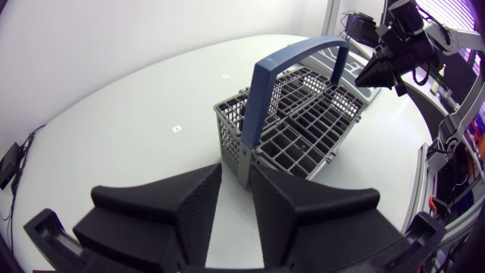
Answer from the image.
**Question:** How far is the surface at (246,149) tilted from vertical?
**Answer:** 3 deg

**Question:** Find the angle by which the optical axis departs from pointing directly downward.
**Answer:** 40 deg

